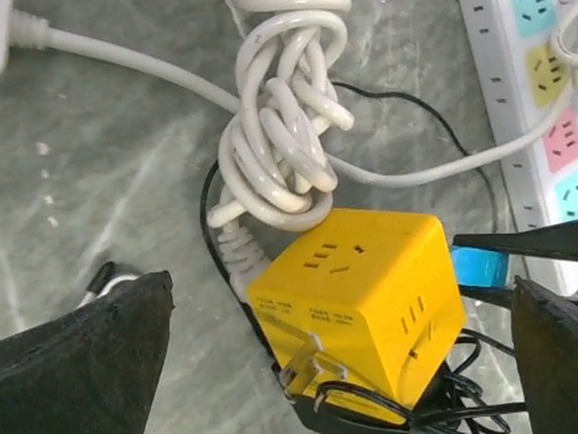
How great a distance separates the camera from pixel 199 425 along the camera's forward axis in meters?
0.29

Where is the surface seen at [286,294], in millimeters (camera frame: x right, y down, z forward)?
(0, 29, 214)

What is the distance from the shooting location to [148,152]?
265mm

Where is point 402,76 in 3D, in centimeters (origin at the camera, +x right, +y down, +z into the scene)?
(6.4, -7.9, 31.9)

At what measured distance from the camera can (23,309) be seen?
0.25 metres

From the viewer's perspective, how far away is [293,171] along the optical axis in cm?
22.9

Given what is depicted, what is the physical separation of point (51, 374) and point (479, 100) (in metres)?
0.31

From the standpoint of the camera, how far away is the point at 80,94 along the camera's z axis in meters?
0.25

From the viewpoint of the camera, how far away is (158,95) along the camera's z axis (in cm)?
26.4

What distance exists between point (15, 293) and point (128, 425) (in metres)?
0.14

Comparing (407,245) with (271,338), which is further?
(271,338)

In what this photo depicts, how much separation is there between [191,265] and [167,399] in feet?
0.21

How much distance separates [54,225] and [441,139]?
0.21 metres

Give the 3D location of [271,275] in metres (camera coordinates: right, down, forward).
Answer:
(-0.006, 0.023, 0.226)

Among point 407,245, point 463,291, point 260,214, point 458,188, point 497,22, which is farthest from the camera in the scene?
point 458,188

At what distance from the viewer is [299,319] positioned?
0.21 meters

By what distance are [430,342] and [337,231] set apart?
0.188ft

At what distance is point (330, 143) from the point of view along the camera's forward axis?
0.996 ft

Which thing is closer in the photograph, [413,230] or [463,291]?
[413,230]

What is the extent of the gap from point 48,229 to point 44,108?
4.9cm

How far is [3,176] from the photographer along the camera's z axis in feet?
0.79

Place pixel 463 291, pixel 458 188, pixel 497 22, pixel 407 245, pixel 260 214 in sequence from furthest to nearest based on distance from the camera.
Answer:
pixel 458 188 > pixel 497 22 > pixel 463 291 > pixel 260 214 > pixel 407 245

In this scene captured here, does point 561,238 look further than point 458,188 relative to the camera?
No
